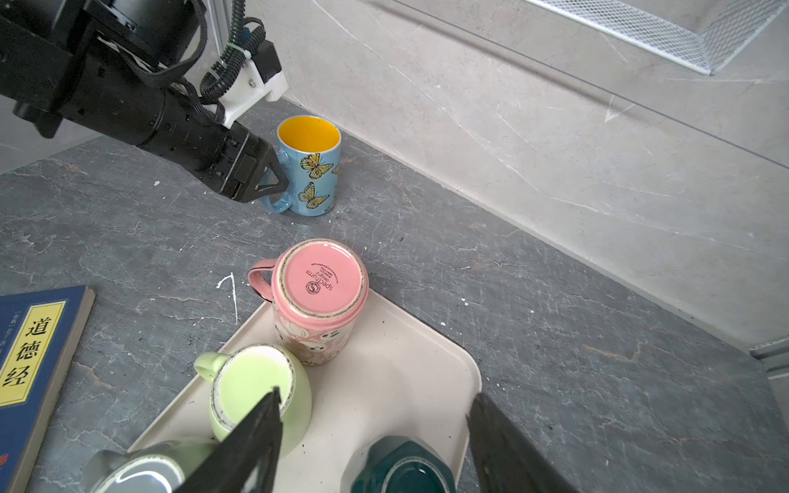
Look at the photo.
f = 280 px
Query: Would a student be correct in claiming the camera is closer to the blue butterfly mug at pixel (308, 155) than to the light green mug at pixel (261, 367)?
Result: no
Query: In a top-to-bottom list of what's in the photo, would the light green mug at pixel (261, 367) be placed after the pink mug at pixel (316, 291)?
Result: yes
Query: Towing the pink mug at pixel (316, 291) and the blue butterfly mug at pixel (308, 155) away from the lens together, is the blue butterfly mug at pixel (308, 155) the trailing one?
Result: no
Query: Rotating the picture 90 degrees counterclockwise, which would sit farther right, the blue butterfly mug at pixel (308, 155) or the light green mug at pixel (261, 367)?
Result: the light green mug
